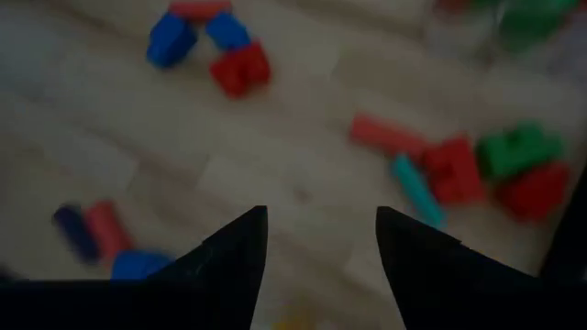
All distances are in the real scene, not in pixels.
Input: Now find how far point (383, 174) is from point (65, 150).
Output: 15.5 inches
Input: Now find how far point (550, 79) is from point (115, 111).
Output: 19.6 inches
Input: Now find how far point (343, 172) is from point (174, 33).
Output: 9.8 inches
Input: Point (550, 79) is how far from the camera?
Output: 12.0 inches
